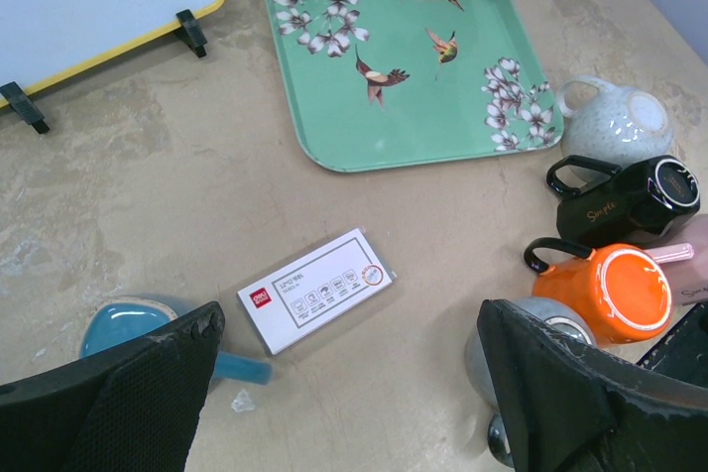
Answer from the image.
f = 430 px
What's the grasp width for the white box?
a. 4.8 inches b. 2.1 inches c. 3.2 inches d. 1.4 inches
b.
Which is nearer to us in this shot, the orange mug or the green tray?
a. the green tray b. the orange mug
b.
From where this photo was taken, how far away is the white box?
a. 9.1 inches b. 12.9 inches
b.
